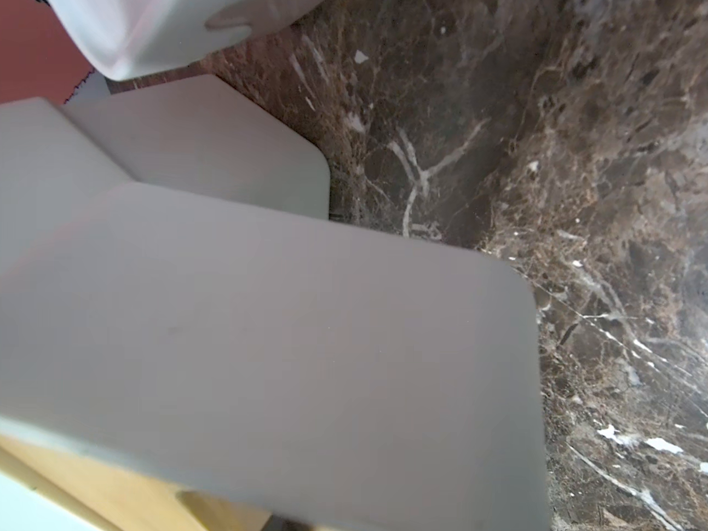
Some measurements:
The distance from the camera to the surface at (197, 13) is 0.126 meters.
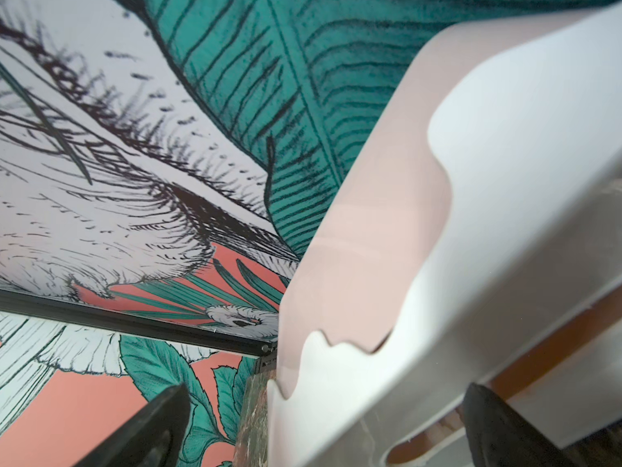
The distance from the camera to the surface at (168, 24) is 0.137 meters.
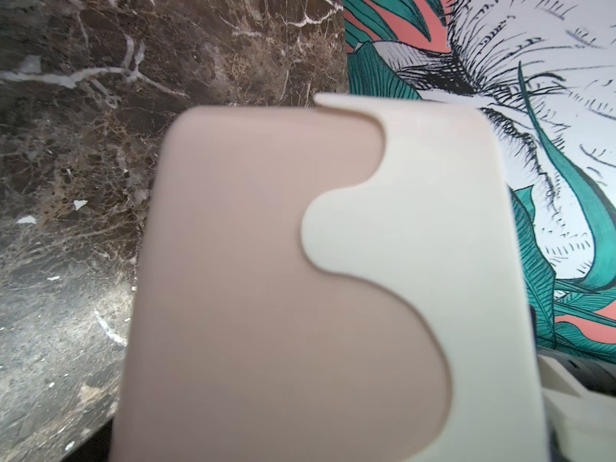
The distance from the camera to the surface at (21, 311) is 0.174 meters.
